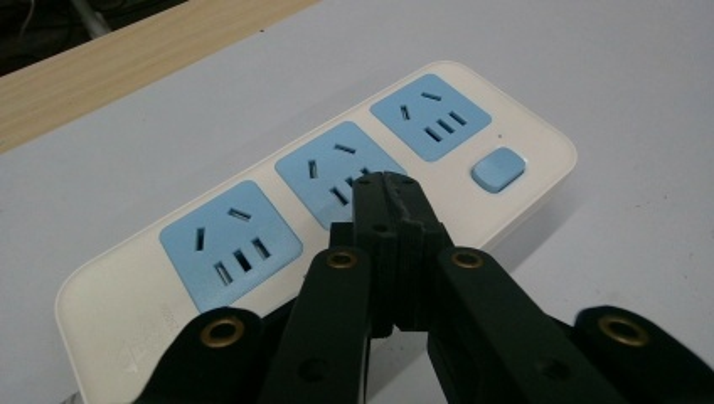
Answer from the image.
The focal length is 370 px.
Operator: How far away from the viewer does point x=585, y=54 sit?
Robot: 20.0 centimeters
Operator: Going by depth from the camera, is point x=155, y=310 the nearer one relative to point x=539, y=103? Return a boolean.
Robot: true
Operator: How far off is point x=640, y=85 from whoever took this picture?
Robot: 18.7 centimeters
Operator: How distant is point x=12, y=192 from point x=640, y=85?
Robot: 30.3 centimeters
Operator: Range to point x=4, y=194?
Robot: 15.7 centimeters
